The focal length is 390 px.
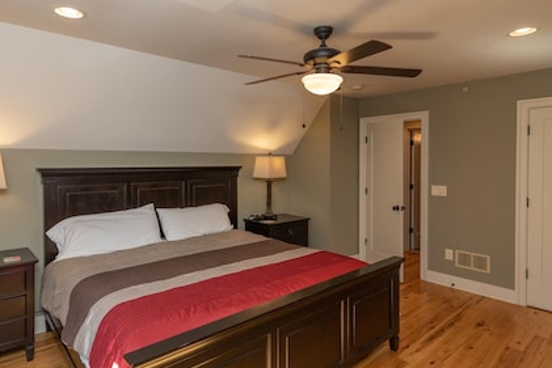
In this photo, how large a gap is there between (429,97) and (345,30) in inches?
91.8

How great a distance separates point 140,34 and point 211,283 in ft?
5.67

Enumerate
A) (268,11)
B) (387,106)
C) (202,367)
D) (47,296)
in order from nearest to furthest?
(202,367)
(268,11)
(47,296)
(387,106)

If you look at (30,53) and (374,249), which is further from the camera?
(374,249)

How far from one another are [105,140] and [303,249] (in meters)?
2.04

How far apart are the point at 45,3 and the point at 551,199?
4.35 m

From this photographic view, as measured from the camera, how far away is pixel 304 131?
16.5 feet

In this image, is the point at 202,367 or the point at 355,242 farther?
the point at 355,242

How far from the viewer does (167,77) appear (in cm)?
332

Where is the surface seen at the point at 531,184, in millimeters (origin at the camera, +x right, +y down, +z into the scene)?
(2470, 5, 3842)

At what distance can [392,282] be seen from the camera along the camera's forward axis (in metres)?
2.88

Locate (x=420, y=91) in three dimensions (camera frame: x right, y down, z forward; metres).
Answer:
(1.67, -1.08, 4.59)

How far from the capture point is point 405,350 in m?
2.97

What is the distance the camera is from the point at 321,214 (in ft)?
16.0

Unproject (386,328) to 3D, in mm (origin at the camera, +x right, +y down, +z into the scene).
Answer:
(804, 1063, 2835)

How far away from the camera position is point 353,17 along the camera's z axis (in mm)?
2364

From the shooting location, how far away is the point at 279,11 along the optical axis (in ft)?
7.43

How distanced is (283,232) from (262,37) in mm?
2388

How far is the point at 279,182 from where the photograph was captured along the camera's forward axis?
5154 millimetres

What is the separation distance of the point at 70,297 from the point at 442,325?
3.01 m

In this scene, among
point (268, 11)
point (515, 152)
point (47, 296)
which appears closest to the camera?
point (268, 11)

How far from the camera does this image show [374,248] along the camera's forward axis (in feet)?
17.0

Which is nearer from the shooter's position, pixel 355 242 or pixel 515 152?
pixel 515 152
